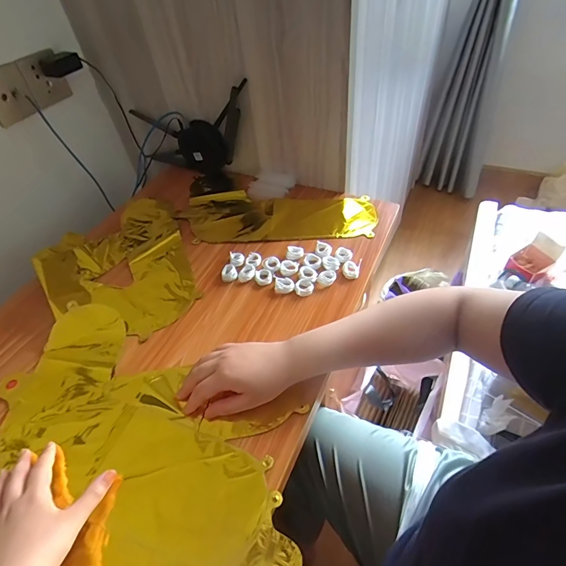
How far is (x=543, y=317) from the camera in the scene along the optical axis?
323 millimetres

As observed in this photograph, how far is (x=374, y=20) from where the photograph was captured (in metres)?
0.648

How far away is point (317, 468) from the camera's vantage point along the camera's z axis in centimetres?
62.8

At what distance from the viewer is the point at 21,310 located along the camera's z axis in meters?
0.607

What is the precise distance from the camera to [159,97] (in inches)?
30.75

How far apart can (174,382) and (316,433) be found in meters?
0.290

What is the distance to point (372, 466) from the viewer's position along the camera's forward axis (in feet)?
1.963

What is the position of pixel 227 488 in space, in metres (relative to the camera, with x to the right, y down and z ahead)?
(-0.062, 0.226, 0.403)

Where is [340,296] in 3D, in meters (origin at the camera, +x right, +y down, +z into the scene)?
(0.091, 0.021, 0.579)

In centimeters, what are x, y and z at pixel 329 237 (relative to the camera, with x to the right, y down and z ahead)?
(8.4, -8.3, 66.5)

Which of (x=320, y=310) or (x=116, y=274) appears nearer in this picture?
(x=320, y=310)

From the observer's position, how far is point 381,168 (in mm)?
1375

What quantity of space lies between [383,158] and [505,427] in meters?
0.954

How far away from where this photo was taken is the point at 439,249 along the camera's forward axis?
159.9cm

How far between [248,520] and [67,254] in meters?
0.544

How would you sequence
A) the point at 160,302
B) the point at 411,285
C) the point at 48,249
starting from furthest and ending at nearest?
1. the point at 411,285
2. the point at 48,249
3. the point at 160,302

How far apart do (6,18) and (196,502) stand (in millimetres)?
926

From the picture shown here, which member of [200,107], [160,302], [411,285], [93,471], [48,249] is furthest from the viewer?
[411,285]

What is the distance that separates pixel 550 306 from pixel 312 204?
481mm

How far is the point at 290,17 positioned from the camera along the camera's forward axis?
56.5 cm

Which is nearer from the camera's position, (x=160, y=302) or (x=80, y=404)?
(x=80, y=404)

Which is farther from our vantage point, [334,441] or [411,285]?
[411,285]

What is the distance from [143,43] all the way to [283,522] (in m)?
1.148
